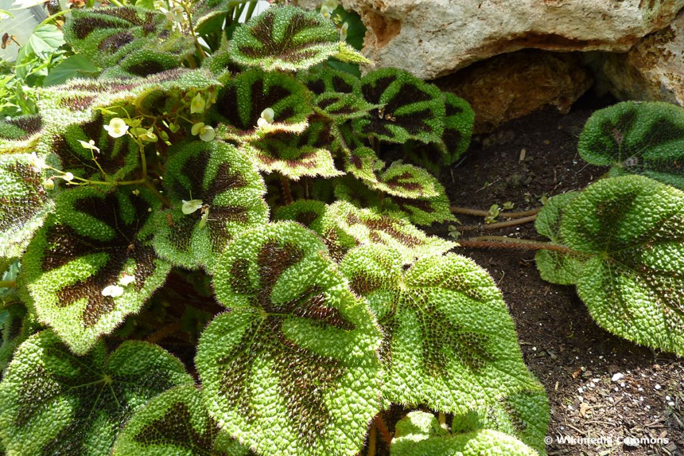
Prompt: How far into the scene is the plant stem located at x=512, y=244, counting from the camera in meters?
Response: Approx. 0.489 m

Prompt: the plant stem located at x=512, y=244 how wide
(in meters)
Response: Approx. 0.007 m

